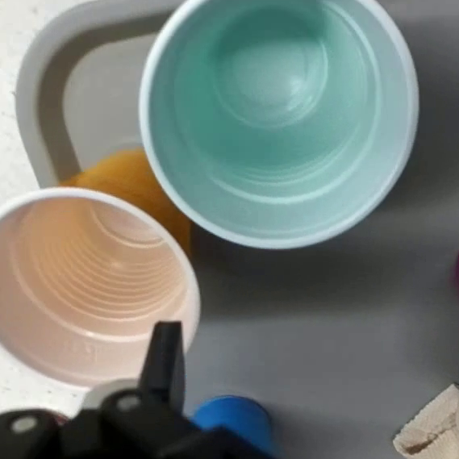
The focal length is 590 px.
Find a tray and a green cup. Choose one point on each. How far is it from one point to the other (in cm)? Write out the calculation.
Tray: pixel (335, 332), depth ≈ 37.0 cm
Green cup: pixel (281, 90), depth ≈ 30.3 cm
Difference in the image plane ≈ 13.6 cm
Depth difference = 37.0 − 30.3 = 6.7 cm
Straight-line distance = √(difference in the image plane² + depth difference²) = √(13.6² + 6.7²) = 15.2 cm
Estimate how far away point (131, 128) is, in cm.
31.7
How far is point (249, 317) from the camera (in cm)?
36.8
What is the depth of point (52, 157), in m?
0.33
